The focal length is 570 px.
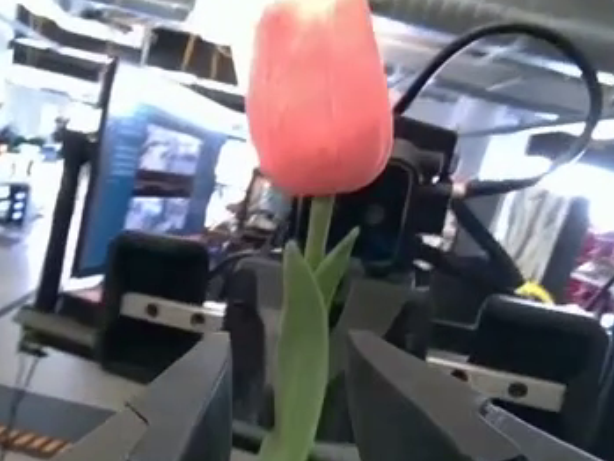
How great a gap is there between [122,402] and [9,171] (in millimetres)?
3249

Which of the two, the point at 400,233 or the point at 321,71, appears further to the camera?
the point at 400,233

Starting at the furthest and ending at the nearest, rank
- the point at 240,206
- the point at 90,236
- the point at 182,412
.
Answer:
the point at 240,206 → the point at 90,236 → the point at 182,412

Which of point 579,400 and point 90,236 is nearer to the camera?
point 579,400

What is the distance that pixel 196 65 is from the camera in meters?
5.297

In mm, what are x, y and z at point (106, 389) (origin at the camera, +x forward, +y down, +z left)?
(2938, 864, 1090)

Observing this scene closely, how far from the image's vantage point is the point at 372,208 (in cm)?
23.5

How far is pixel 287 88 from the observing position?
119 mm

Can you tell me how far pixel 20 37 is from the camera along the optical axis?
16.303 ft

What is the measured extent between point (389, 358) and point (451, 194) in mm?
165

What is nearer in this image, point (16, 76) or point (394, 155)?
point (394, 155)

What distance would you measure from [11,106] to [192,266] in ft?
18.433

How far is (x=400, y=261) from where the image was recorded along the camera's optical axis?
241 mm

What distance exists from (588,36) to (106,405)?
12.278ft

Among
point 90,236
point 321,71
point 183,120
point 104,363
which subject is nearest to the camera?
point 321,71

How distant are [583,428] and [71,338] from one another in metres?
1.063

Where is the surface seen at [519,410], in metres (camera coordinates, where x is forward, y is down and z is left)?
(0.208, 0.064, -0.075)

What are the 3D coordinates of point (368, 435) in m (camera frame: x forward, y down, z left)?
(0.098, 0.035, -0.010)

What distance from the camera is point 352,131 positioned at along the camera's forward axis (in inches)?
4.63

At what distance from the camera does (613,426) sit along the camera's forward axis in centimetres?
53.8

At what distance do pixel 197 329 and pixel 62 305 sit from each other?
106.6 centimetres

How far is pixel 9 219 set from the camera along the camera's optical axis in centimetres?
516.9

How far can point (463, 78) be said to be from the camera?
503.1 cm
